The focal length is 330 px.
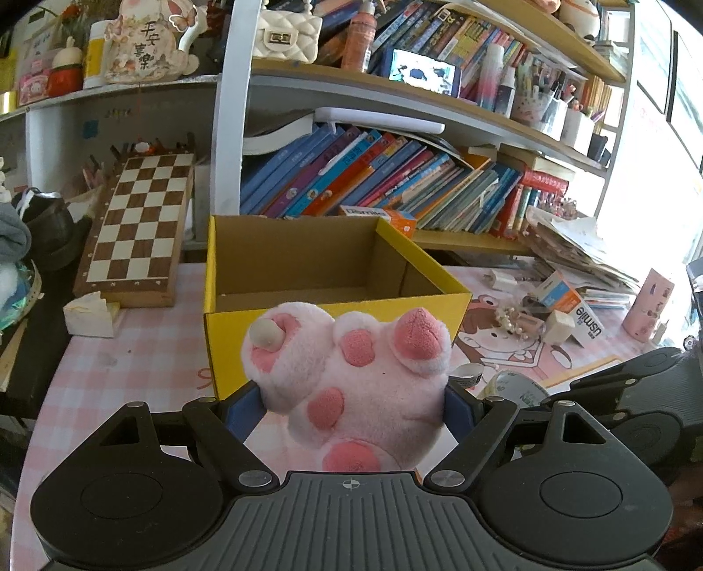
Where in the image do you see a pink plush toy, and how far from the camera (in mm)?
(351, 377), 123 mm

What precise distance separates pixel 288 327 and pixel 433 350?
0.194 ft

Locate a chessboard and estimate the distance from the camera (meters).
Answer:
(136,228), 0.382 meters

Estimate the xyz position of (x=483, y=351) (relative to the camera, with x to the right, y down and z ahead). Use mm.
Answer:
(184, 68, 433)

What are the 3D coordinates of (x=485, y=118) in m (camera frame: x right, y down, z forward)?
(0.264, -0.367, 0.538)

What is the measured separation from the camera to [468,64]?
1.672 ft

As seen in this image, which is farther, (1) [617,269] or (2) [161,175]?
(1) [617,269]

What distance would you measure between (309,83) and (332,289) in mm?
390

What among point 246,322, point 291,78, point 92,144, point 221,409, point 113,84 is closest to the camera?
point 221,409

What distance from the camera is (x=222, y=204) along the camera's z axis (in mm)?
468

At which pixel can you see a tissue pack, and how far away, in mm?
[90,314], 302 mm

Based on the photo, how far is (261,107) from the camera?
63.1cm

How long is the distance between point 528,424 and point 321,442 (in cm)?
7.4

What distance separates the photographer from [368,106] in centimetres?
65.8

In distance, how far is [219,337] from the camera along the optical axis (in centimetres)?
22.9

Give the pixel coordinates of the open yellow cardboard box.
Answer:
(334, 303)

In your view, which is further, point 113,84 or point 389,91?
point 389,91

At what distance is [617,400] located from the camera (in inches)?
5.44

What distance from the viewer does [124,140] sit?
1.858 ft

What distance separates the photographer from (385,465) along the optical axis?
110 millimetres

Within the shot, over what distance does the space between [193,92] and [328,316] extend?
2.414 feet
